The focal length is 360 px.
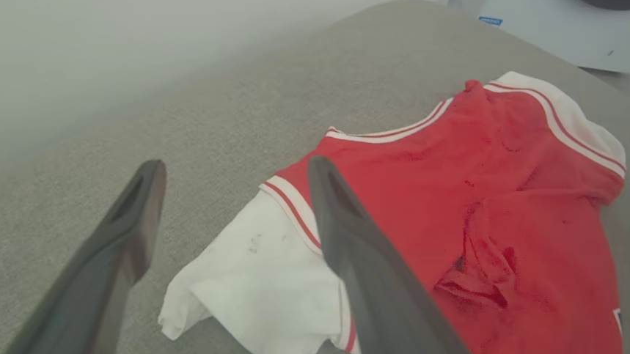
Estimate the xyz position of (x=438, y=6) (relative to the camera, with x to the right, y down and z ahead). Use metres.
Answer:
(0.209, -0.290, 0.620)

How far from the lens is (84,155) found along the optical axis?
29.8 centimetres

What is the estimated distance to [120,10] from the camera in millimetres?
404

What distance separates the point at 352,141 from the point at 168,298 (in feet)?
0.67

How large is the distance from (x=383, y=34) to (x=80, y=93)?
0.43 metres

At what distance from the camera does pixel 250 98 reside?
1.237 feet

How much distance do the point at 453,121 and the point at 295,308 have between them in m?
0.24

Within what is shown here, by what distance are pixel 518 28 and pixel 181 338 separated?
3.963 ft

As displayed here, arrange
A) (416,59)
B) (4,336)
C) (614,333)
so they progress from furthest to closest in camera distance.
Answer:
(416,59)
(614,333)
(4,336)

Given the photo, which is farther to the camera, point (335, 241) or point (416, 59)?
point (416, 59)

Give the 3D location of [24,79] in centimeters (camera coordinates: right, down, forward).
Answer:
(-34.5, -11.5, 36.6)

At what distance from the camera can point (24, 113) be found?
1.285 feet

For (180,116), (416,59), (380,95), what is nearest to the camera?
(180,116)

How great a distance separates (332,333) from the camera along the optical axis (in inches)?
9.10

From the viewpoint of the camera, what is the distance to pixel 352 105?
387 mm

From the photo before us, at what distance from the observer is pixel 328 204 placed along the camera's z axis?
0.09 metres

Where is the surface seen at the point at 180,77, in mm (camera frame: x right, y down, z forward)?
(-215, -161, 544)

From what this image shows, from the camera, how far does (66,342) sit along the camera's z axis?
5.4 cm

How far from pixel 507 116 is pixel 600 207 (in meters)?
0.11

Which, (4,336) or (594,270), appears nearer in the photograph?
(4,336)

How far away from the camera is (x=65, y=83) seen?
0.41 metres

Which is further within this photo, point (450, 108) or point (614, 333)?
point (450, 108)

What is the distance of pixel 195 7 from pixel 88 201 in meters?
0.34
